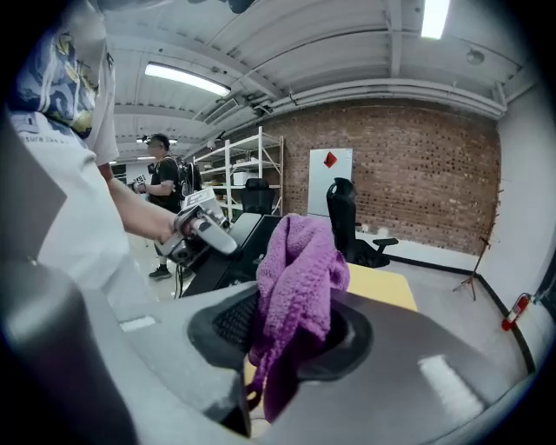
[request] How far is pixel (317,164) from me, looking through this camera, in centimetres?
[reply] Around 141.3 cm.
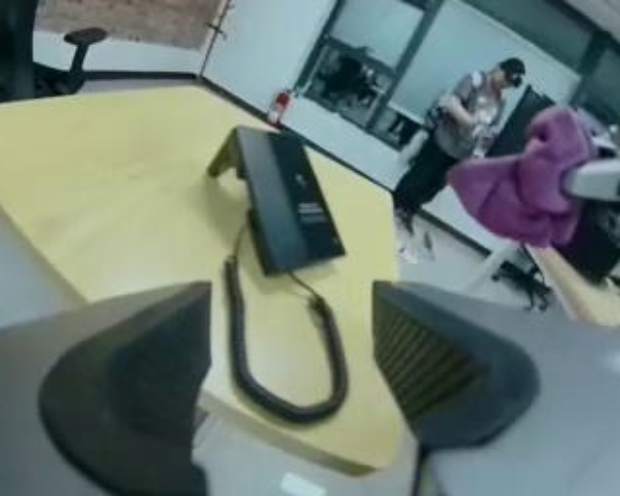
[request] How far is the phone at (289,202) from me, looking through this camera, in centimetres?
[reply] Around 32.7 cm.
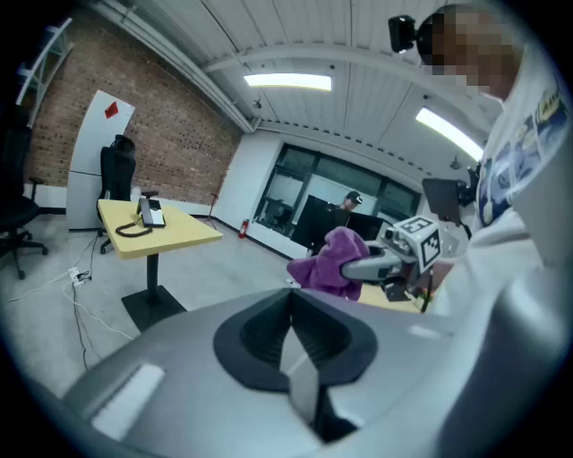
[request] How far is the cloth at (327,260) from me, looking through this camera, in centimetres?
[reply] Around 19.4 cm.
